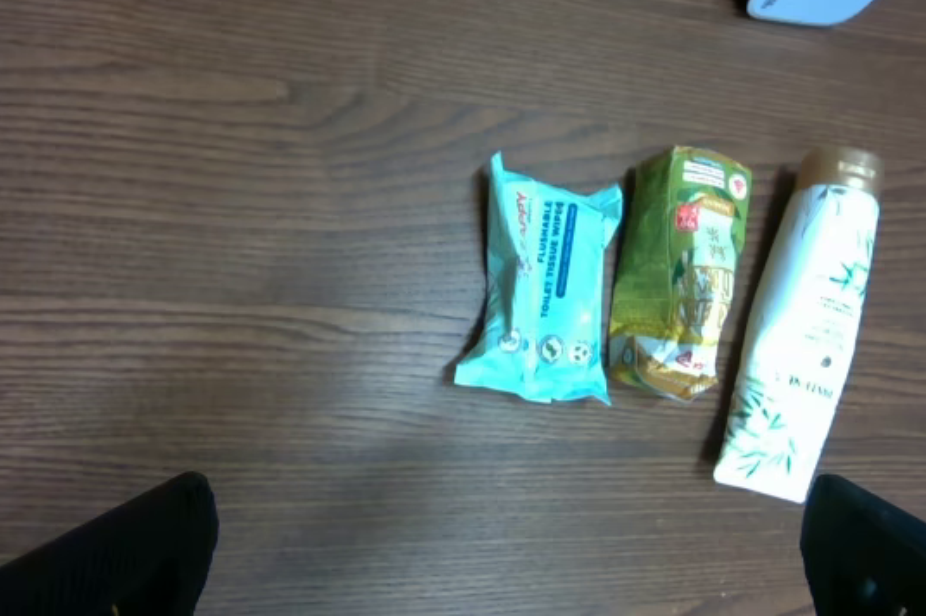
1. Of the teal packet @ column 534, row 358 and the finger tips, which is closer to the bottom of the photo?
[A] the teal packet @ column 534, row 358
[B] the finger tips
B
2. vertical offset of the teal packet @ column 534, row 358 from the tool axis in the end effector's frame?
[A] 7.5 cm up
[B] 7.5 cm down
B
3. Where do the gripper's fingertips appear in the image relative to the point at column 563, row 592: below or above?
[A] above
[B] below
A
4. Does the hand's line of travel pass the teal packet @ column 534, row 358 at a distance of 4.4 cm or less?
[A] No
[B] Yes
A
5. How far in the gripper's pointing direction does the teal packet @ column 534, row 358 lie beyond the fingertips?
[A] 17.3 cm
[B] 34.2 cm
A
